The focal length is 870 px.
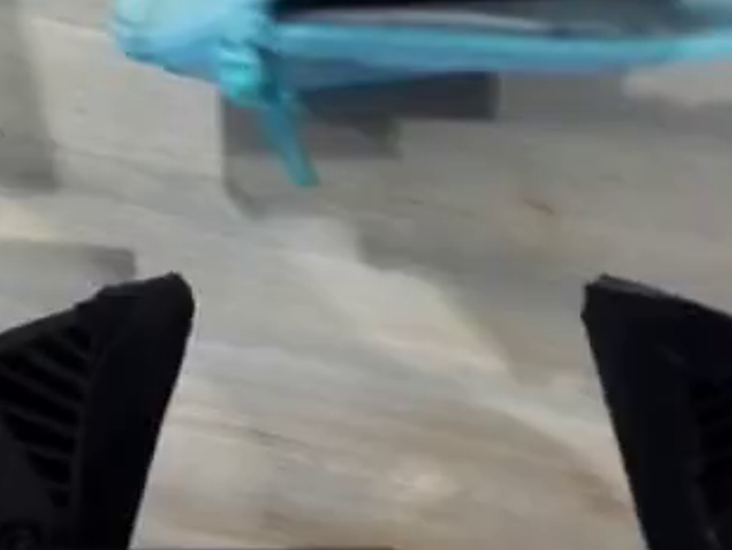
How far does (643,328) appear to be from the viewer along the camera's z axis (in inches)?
6.39

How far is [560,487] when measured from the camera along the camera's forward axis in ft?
1.22

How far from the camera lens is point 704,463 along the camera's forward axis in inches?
5.05

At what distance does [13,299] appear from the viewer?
0.36m

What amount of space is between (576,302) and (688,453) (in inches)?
7.98

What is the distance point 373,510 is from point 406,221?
0.14 metres

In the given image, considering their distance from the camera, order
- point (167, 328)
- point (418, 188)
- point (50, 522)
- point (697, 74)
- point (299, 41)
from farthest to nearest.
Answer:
point (418, 188)
point (697, 74)
point (299, 41)
point (167, 328)
point (50, 522)

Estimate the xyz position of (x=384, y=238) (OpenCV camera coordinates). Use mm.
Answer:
(7, -14, 327)

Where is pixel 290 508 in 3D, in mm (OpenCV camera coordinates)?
(-34, 104, 391)

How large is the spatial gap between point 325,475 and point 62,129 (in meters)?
0.18

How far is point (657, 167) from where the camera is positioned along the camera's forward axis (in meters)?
0.30

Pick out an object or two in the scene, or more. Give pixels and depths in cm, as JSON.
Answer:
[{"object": "light blue bag", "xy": [562, 24], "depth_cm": 20.4}]

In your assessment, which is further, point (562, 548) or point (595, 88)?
point (562, 548)

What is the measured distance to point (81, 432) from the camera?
0.14 meters

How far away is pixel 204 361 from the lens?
1.183 feet

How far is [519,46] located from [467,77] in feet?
0.33

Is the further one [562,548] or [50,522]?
[562,548]

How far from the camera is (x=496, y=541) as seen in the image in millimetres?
387
